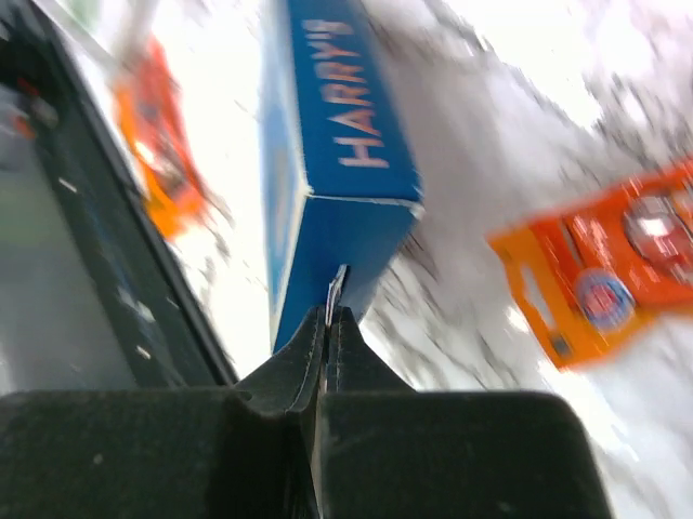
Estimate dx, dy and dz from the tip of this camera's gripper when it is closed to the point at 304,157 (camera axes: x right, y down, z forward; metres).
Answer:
(-0.006, -0.049, -0.030)

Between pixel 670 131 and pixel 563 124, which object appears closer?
pixel 670 131

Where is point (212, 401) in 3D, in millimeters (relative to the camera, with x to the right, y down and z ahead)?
(-11, 11, 34)

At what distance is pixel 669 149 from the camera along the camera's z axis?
18.6 centimetres

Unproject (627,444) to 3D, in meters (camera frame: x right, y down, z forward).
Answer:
(0.136, 0.089, 0.205)

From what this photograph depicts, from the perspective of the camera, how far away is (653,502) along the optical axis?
0.201 metres

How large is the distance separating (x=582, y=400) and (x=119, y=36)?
51.1 cm

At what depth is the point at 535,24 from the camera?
21.2 cm

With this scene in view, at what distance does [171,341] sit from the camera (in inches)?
16.71

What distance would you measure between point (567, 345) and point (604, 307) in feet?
0.082

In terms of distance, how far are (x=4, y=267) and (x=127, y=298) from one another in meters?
0.390

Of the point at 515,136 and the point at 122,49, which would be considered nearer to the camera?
the point at 515,136

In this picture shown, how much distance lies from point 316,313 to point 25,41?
65.7 cm

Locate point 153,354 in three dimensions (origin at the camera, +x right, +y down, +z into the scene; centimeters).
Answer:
(-20.7, 9.7, 44.5)

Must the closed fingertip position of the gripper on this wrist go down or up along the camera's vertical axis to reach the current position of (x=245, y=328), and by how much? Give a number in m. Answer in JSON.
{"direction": "down", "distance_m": 0.037}

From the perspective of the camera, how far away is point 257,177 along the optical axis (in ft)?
1.103

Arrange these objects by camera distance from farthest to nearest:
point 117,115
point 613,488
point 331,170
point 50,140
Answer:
point 50,140, point 117,115, point 613,488, point 331,170

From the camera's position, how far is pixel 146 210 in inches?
17.10

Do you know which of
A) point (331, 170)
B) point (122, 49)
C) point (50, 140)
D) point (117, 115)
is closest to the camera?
point (331, 170)

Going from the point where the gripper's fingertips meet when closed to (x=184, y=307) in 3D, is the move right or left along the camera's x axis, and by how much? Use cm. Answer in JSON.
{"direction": "left", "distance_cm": 15.2}

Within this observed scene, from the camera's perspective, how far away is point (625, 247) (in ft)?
0.597

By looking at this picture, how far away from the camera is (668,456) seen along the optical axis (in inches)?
7.71

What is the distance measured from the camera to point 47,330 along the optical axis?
608 millimetres

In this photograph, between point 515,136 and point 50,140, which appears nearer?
point 515,136

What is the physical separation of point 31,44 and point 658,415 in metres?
0.750

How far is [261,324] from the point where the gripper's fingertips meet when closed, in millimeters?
212

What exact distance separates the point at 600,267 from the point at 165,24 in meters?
0.412
